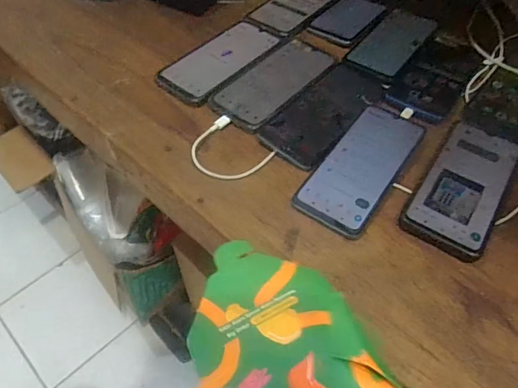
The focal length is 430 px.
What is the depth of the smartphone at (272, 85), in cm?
53.3
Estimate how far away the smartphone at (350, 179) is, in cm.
45.1
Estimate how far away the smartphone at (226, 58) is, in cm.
55.8
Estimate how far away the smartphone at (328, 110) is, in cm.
49.7
